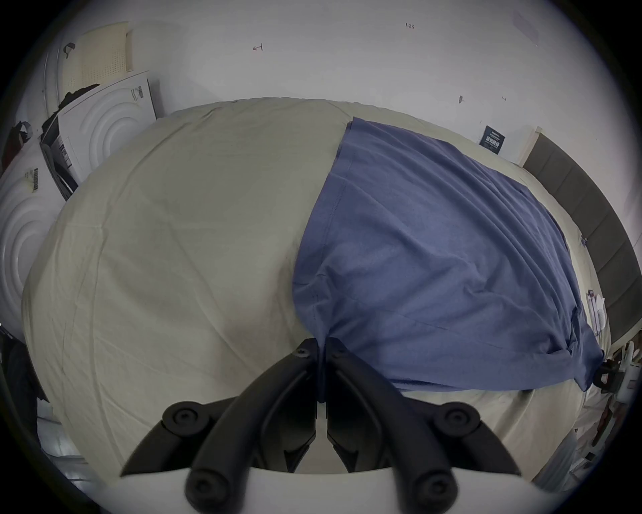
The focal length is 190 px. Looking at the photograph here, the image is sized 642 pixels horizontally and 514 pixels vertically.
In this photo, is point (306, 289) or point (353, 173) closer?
point (306, 289)

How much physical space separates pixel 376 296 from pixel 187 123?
66.9 centimetres

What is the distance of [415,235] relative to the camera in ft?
0.634

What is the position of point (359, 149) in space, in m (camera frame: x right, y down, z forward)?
(0.063, -0.175, 0.273)

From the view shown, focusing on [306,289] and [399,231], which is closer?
[306,289]

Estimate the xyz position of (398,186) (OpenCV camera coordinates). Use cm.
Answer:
(10.5, -9.7, 23.4)

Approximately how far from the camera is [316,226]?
0.179 meters

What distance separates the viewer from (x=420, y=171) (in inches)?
10.15

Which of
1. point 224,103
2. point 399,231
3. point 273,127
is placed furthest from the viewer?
point 224,103

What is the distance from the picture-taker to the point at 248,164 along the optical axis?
22.4cm

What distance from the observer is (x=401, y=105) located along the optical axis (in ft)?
2.177

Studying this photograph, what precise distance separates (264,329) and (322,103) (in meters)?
0.698

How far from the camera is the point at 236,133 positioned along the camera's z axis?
30.2cm

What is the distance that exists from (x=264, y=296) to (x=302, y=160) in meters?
0.188

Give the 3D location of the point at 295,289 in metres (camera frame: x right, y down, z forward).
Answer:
(-0.020, 0.025, 0.147)

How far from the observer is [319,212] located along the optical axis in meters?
0.188

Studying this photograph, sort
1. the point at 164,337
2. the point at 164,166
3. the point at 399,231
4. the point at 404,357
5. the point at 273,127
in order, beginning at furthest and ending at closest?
1. the point at 273,127
2. the point at 164,166
3. the point at 399,231
4. the point at 404,357
5. the point at 164,337

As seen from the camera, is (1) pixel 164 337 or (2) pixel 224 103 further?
(2) pixel 224 103

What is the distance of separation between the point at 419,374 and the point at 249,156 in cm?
32.6

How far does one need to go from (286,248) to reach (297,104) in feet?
1.952

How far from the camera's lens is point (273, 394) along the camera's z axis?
6.1 centimetres

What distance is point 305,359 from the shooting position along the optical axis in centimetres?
8.8

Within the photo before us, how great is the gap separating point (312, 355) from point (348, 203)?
16.0 cm
